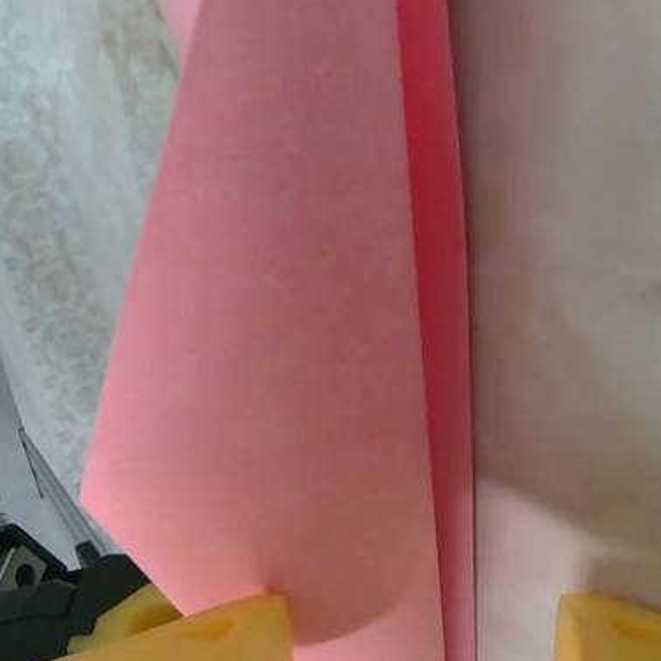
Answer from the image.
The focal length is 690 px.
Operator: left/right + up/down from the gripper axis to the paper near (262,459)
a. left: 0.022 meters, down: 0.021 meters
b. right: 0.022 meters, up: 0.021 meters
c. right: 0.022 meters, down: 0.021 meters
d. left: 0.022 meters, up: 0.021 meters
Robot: d
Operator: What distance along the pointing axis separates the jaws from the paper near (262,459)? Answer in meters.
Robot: 0.009 meters.
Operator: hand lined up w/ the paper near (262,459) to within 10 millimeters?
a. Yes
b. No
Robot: b
